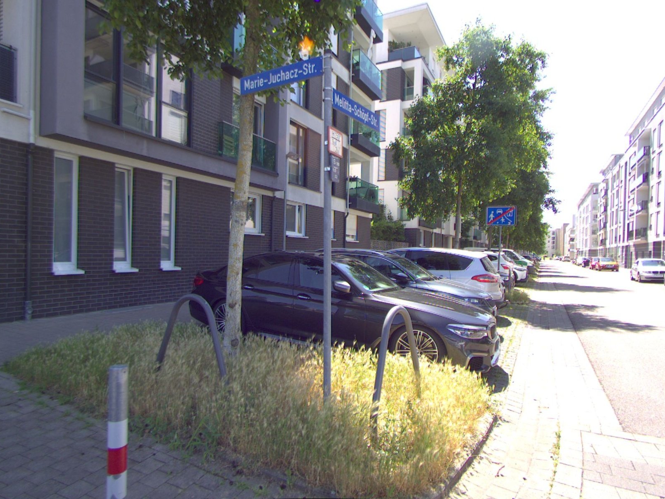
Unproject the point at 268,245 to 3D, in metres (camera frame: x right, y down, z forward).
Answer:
(-2.17, -0.13, 13.79)

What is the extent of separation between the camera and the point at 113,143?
26.2ft

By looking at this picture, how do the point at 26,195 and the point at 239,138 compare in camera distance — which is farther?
the point at 26,195

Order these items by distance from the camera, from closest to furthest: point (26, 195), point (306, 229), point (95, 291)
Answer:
1. point (26, 195)
2. point (95, 291)
3. point (306, 229)

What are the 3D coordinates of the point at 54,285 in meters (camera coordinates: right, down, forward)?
(-5.27, 0.65, 7.59)

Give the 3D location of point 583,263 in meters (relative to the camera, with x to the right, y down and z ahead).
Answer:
(34.49, 1.84, 57.38)

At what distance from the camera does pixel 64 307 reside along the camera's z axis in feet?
25.5

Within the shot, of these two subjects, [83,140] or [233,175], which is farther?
[83,140]

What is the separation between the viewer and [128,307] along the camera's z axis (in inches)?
337

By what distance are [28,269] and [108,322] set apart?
1.82 m

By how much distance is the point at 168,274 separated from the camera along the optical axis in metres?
10.0

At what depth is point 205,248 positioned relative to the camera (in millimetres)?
11160

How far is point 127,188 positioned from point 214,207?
8.71 ft

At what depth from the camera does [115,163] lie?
29.0ft

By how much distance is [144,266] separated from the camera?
9.40 meters

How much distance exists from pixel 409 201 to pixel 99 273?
12.0 meters

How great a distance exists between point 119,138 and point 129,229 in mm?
1996

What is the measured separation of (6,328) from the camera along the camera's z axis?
20.4 feet

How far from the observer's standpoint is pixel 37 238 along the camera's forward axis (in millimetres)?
7304

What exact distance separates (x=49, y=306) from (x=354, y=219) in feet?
48.0

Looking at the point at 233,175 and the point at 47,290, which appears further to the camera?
the point at 47,290

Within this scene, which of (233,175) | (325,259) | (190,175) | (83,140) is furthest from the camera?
(190,175)

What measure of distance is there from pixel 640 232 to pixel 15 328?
55.3 metres
